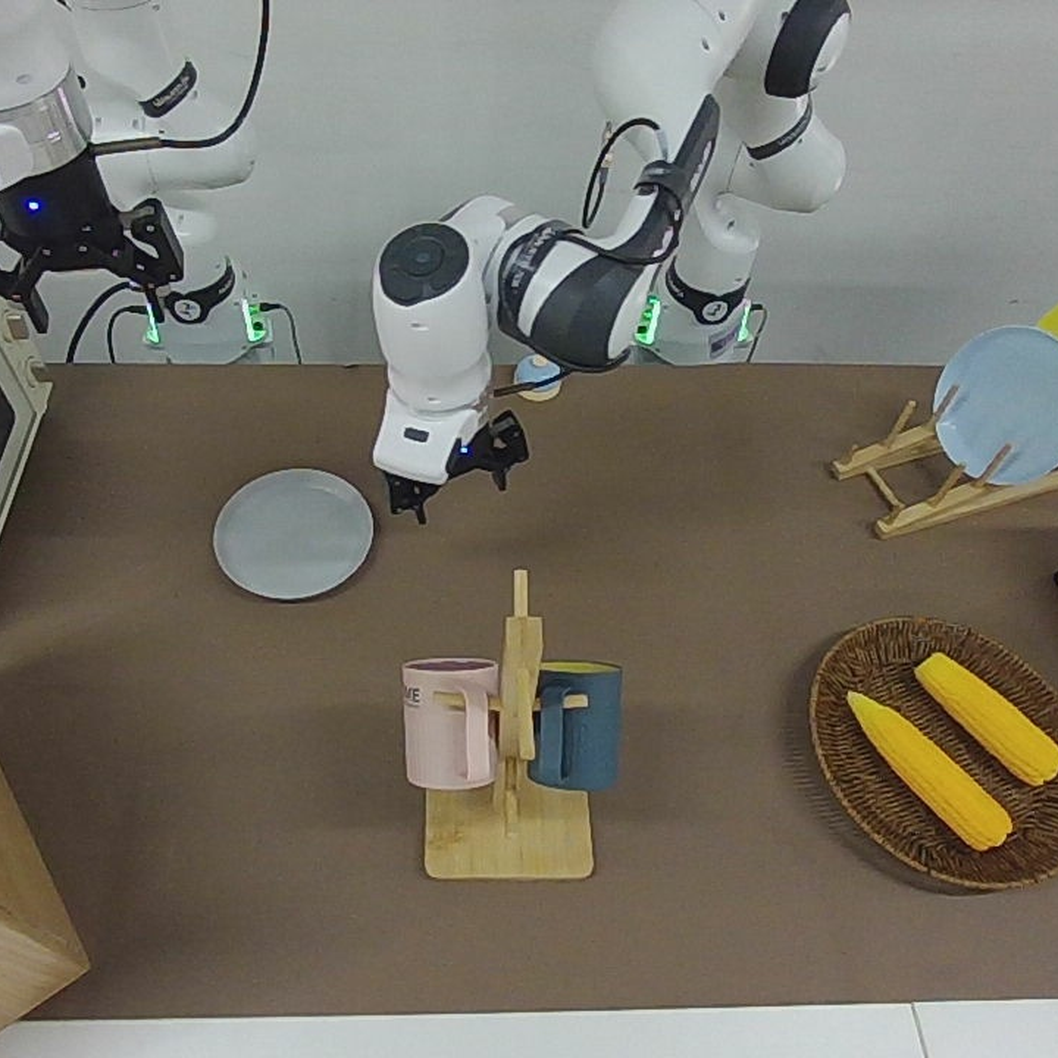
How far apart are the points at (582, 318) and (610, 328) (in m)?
0.03
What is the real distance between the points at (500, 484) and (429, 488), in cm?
9.6
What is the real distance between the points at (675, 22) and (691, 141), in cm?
10.3
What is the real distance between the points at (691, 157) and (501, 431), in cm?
29.9
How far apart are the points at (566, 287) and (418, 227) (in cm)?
12.1
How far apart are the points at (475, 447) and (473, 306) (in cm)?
17.9
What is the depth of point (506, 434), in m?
0.89
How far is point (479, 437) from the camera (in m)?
0.83
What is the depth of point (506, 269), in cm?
70.6
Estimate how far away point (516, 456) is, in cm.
92.3
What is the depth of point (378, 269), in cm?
67.3
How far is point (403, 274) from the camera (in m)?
0.66
